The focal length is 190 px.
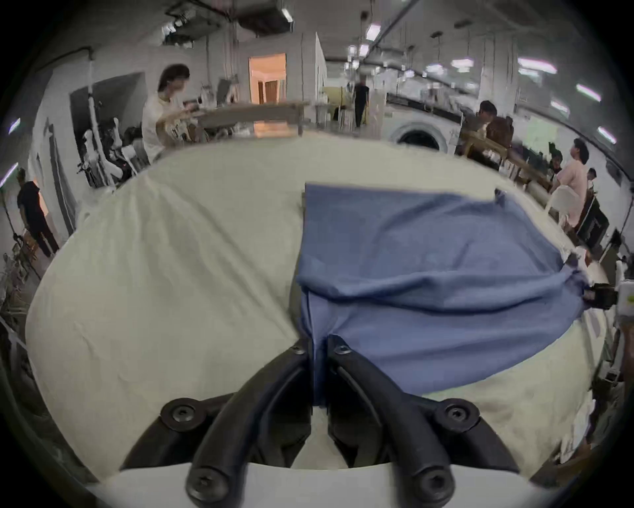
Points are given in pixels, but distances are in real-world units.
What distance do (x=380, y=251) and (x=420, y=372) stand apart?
0.412ft

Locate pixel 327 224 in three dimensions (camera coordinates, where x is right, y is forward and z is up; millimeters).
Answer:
(12, 226, 37)

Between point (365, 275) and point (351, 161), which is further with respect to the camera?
point (351, 161)

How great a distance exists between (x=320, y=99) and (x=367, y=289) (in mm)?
6439

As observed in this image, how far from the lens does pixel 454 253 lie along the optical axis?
0.193 meters

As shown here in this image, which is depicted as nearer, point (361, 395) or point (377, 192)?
point (361, 395)

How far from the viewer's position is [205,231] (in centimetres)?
23.1

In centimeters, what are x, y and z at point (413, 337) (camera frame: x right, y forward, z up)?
(7.8, 13.0, -6.7)

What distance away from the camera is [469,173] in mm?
548

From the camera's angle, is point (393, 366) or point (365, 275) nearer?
point (393, 366)

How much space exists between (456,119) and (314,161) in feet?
3.977

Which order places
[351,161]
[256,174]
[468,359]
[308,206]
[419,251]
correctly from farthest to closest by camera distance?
[351,161] > [256,174] > [308,206] > [419,251] > [468,359]

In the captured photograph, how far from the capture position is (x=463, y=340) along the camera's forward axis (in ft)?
0.404

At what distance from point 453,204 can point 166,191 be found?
0.600m

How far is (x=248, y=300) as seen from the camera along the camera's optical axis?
164 millimetres

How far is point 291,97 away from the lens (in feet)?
13.914

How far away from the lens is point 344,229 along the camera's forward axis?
0.215 m

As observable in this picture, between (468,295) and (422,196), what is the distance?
0.175 m

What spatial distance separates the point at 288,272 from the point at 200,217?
183mm

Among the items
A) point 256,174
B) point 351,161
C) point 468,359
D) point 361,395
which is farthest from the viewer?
point 351,161

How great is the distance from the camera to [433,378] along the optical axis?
10.8 cm

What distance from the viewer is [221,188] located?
1.082 ft

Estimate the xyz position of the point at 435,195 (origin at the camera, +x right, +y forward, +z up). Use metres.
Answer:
(0.197, 0.264, 0.099)
